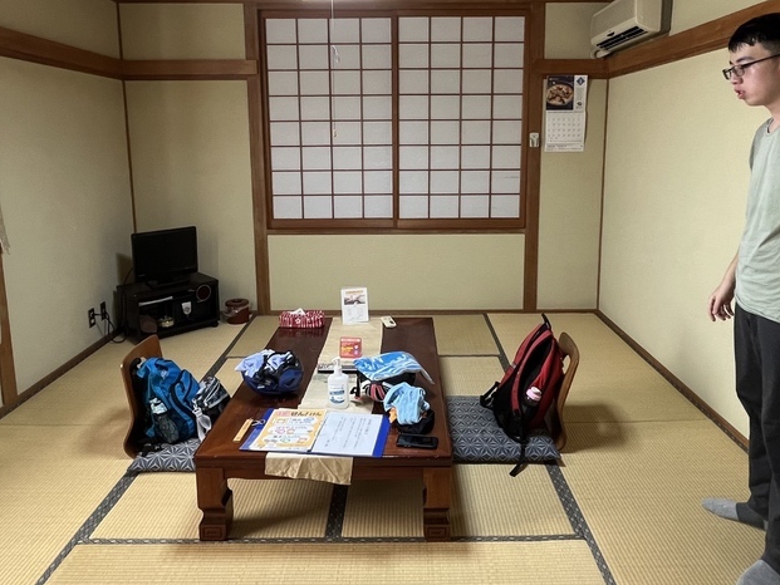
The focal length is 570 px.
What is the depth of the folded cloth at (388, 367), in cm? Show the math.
Edge pixels: (355, 368), (426, 371)
True size parallel to the image plane ~ 32.8 cm
Apparent size = sqrt((426 - 355)**2 + (371 - 368)**2) = 71 px
Depth = focal length * true size / apparent size = 570 * 32.8 / 71 = 263.3 cm
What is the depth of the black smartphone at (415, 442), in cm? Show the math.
Edge pixels: (396, 439), (438, 443)
True size parallel to the image plane ~ 15.2 cm
Apparent size = sqrt((438 - 396)**2 + (443 - 439)**2) = 42 px
Depth = focal length * true size / apparent size = 570 * 15.2 / 42 = 206.3 cm
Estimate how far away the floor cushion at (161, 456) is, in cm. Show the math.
Edge pixels: (128, 467), (194, 465)
True size parallel to the image plane ~ 28.8 cm
Apparent size = sqrt((194 - 128)**2 + (467 - 465)**2) = 66 px
Depth = focal length * true size / apparent size = 570 * 28.8 / 66 = 248.7 cm
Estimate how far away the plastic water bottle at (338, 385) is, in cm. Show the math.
Edge pixels: (336, 357), (338, 407)
True size parallel to the image plane ~ 21.6 cm
Apparent size = sqrt((338 - 336)**2 + (407 - 357)**2) = 50 px
Depth = focal length * true size / apparent size = 570 * 21.6 / 50 = 246.2 cm
